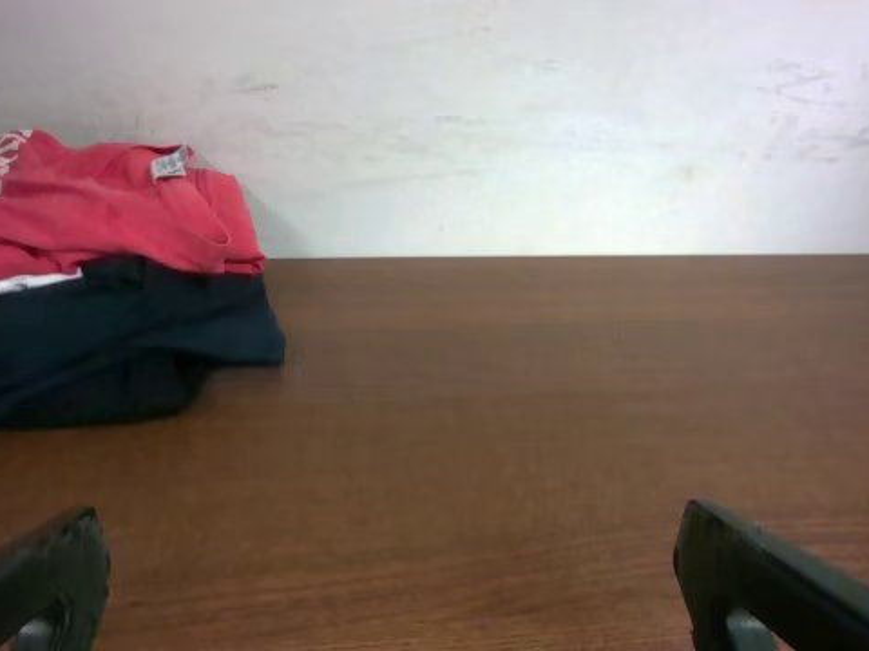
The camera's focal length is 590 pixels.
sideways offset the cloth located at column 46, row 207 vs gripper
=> 235mm left
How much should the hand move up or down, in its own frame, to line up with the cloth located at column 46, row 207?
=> 28mm down
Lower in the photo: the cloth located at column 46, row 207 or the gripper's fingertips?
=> the gripper's fingertips
